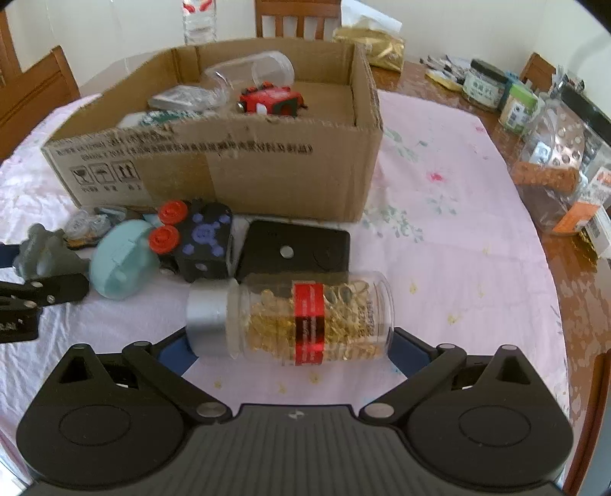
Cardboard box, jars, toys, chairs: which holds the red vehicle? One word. Box
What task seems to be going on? Gripping a clear container
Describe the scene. A black two-fingered gripper is around a clear container with a silver lid and a red label, over a table with a pale floral cloth. Behind it are a black flat object, some small toy-like items and an open cardboard box holding a red toy vehicle and clear plastic items. Jars and other household items sit along the table's edge, with wooden chairs around it.
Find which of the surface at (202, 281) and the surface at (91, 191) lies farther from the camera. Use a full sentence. As for the surface at (202, 281) and the surface at (91, 191), the farther away is the surface at (91, 191).
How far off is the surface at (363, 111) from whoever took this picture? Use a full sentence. From the lens, the surface at (363, 111) is about 18.8 cm away.
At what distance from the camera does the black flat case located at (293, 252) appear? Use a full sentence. The depth of the black flat case located at (293, 252) is 17.4 cm.
